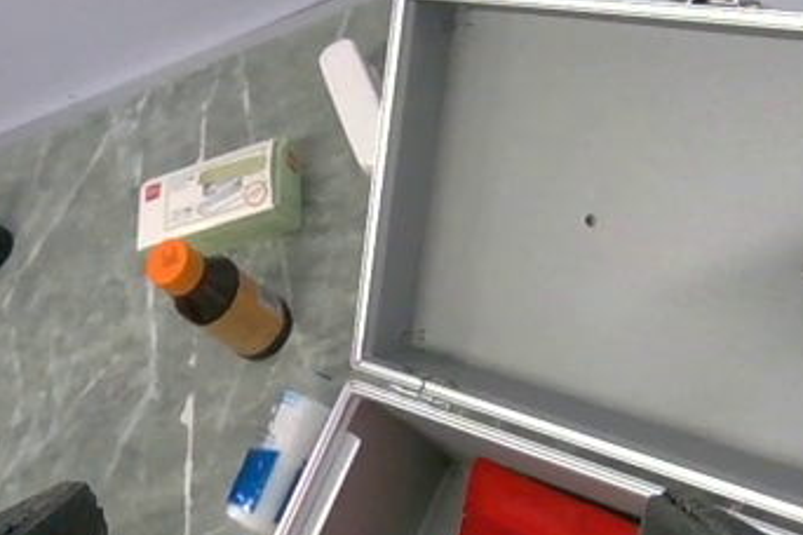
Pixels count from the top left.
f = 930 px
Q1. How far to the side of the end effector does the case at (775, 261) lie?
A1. Right 0.136 m.

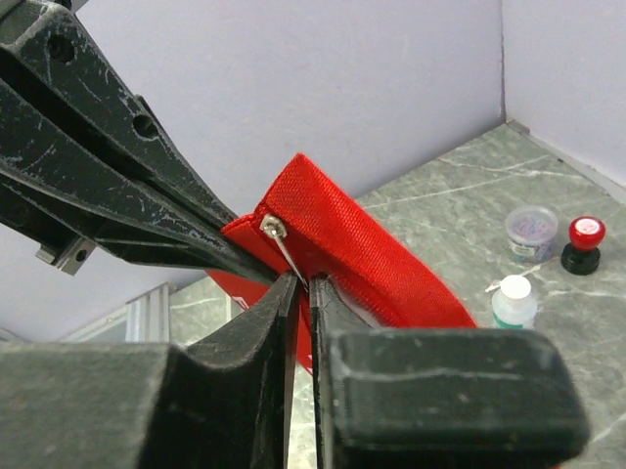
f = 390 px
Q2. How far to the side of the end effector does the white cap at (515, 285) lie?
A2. Right 0.207 m.

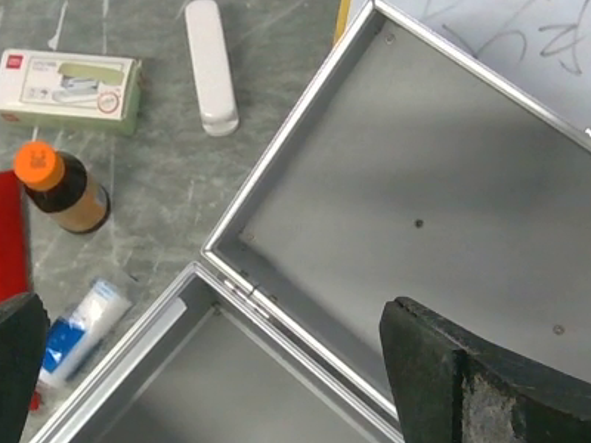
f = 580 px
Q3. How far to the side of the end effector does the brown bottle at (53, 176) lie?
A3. Left 0.113 m.

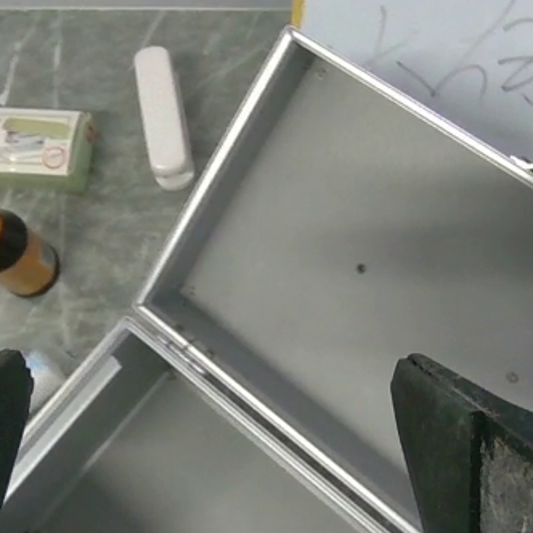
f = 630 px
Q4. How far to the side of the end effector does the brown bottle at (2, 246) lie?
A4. Left 0.144 m.

